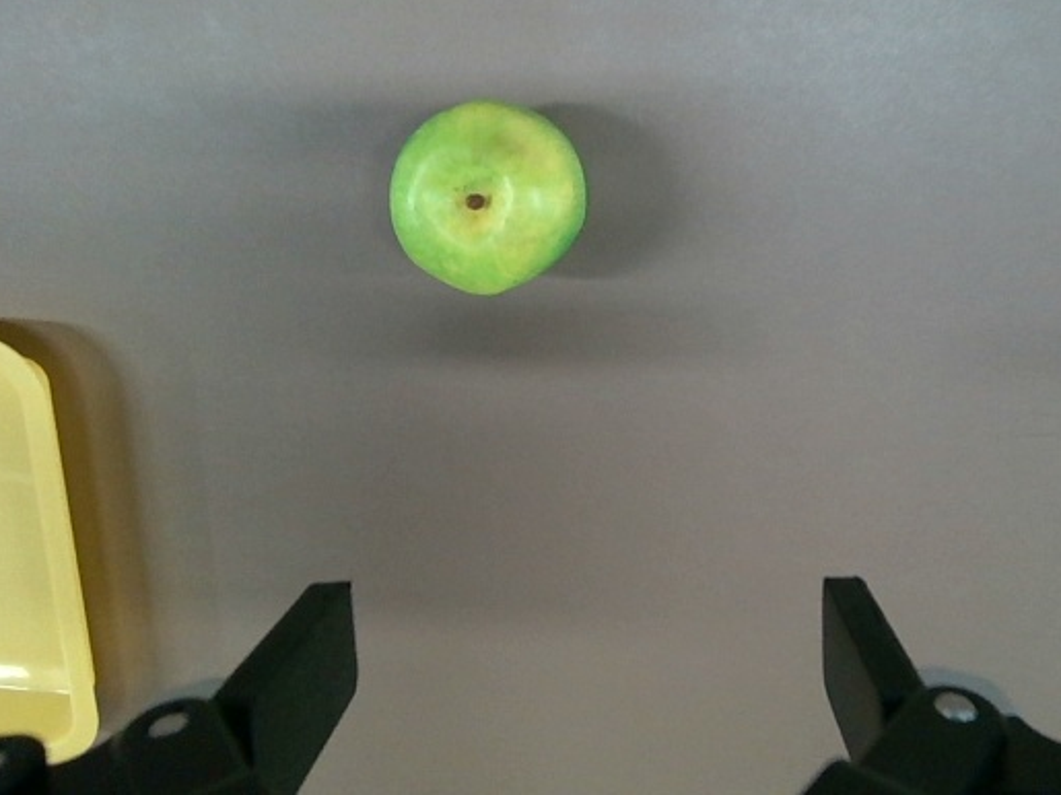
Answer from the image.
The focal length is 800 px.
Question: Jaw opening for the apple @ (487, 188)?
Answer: approx. 3.1 inches

